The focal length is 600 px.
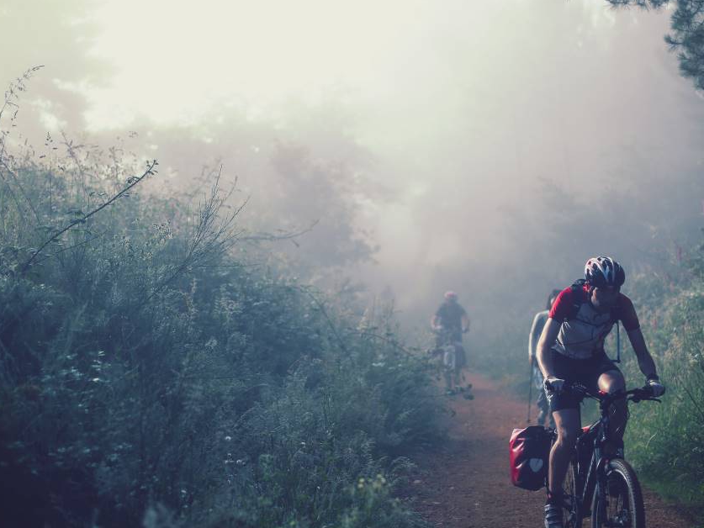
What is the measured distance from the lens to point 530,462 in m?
4.82

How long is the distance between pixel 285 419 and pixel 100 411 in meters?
1.75

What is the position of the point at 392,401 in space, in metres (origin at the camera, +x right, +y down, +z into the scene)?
(0.56, 1.91, 8.26)

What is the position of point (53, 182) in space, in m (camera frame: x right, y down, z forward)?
(-3.72, -1.02, 7.53)

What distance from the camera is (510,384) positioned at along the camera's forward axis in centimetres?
1399

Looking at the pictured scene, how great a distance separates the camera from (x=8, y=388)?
11.8 feet

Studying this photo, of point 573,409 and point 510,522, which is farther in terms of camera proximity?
point 510,522

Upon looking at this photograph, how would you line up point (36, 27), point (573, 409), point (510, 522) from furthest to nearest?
point (36, 27) > point (510, 522) > point (573, 409)

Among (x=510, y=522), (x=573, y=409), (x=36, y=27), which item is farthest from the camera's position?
(x=36, y=27)

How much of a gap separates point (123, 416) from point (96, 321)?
1.25m

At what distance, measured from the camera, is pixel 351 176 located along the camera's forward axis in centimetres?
2826

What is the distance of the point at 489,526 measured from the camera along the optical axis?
5430mm

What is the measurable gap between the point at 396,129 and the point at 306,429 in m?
42.8

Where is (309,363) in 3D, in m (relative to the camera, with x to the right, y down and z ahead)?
(-0.57, 1.32, 7.88)

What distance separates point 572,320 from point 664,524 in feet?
6.25

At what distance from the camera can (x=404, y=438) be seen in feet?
25.7

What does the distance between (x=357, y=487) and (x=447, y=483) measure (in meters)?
2.90

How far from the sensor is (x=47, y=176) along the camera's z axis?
7.54 m

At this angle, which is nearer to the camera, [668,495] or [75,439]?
[75,439]

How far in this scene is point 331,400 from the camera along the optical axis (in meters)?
6.66

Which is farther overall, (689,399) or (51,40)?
(51,40)

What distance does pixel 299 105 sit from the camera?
32.5 metres

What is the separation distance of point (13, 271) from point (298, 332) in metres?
4.30
